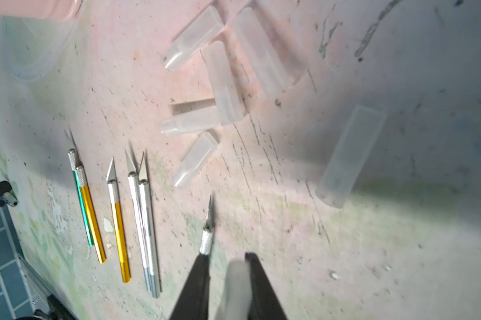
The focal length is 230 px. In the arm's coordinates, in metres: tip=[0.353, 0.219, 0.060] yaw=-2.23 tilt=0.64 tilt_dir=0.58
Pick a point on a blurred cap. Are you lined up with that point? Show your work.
Blurred cap: pixel (235, 292)
Going straight down, the gripper lands at: (270, 207)
Gap right in the image ~ 0.014 m (measured parallel to the ground, though from here the point appears left of the landing spot)
Gap up in the image ~ 0.007 m (measured parallel to the ground, though from here the point appears below the landing spot)
Image right, in the arm's axes = (cos(yaw), sin(yaw)) = (cos(-2.23), sin(-2.23)) = (-0.612, -0.790)
Image up, in the arm's axes = (-sin(yaw), cos(yaw)) = (0.790, -0.612)
Move = gap right * image right + gap up * image up = 0.014 * (-0.612, -0.790) + 0.007 * (0.790, -0.612) = (-0.003, -0.015) m
Goal = tip + move = (0.353, 0.219) + (-0.003, -0.015) = (0.350, 0.204) m
Length of the move = sqrt((-0.003)**2 + (-0.015)**2) = 0.015 m
Lined up (within 0.02 m)? 0.015 < 0.02, so yes
